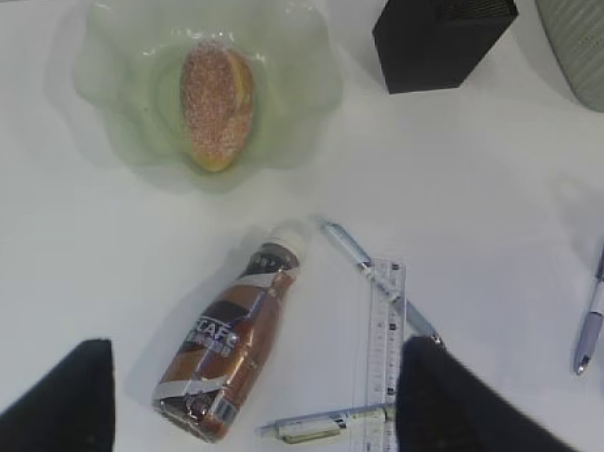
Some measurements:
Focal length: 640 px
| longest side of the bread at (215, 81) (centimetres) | 10.6 |
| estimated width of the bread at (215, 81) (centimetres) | 5.8 |
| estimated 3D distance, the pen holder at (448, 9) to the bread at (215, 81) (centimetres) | 19.2 |
